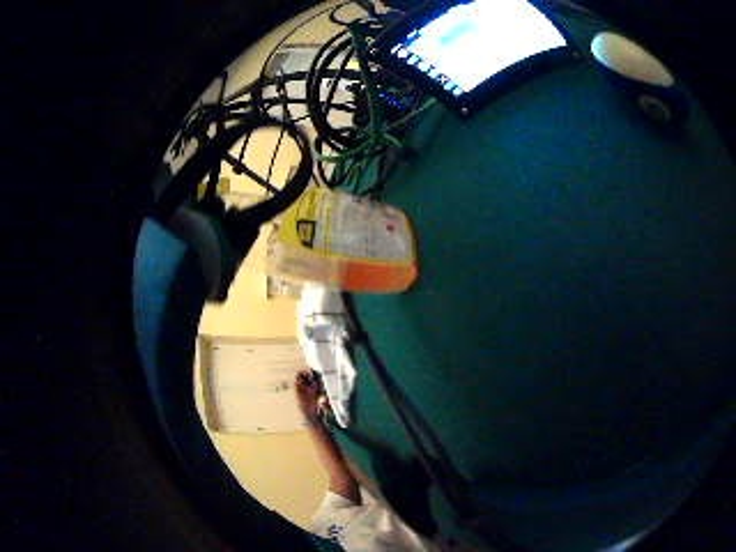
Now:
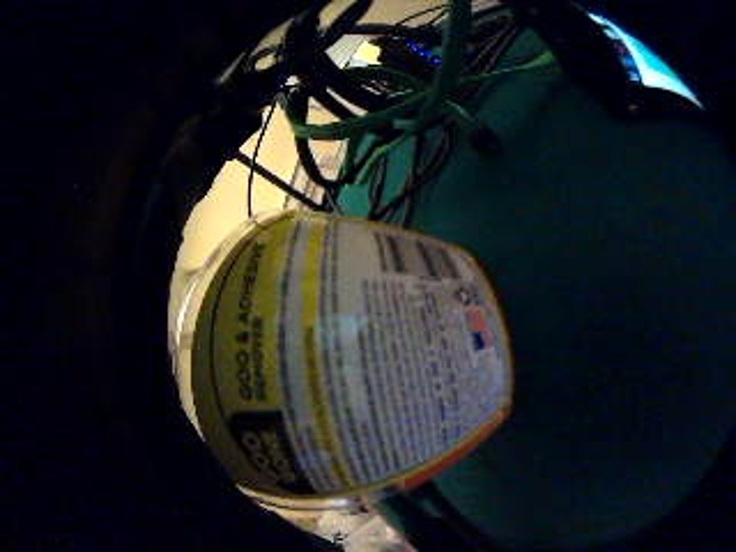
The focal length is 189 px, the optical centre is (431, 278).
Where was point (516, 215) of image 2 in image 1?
[413, 182]
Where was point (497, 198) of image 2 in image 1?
[407, 178]
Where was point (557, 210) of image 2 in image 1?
[428, 173]
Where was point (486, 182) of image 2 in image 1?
[404, 172]
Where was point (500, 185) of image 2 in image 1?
[409, 171]
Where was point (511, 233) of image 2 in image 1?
[412, 192]
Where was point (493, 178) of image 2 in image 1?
[407, 169]
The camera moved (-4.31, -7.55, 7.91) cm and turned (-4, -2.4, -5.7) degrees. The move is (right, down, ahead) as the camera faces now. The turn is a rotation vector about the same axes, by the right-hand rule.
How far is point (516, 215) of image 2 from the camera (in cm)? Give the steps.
In image 1: (413, 182)
Lens distortion: too large to triangulate
Depth by eye: about 8.5 cm
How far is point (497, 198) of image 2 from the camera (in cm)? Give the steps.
In image 1: (407, 178)
Lens distortion: too large to triangulate
Depth by eye: about 9.4 cm
